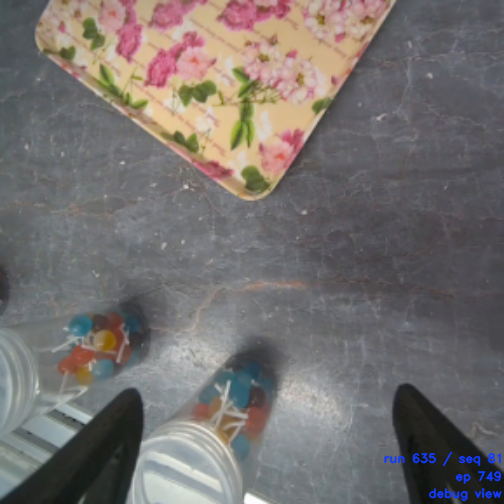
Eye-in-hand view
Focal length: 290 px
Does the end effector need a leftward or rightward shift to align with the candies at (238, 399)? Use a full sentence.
From the hand's current position, the candies at (238, 399) is to the left.
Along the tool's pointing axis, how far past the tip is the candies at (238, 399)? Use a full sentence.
Looking down the gripper's axis, the fingertips are behind the candies at (238, 399) by 6.2 cm.
